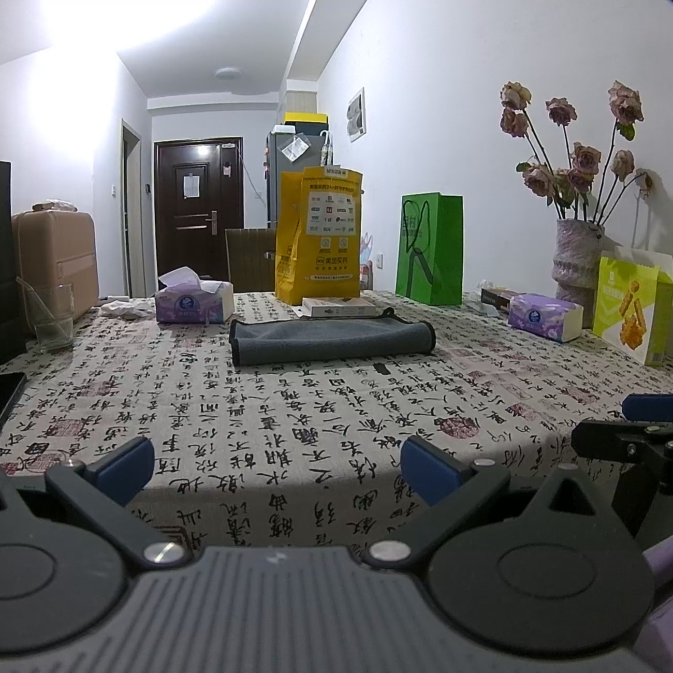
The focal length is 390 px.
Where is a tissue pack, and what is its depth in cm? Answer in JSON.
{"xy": [543, 316], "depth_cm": 59.9}
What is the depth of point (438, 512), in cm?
6.9
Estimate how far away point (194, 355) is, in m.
0.54
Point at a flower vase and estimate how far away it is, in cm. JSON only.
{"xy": [575, 272], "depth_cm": 65.5}
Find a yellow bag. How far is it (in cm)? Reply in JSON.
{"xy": [319, 223], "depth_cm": 79.6}
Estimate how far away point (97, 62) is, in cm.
234.4
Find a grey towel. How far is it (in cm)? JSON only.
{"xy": [305, 349], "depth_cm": 50.8}
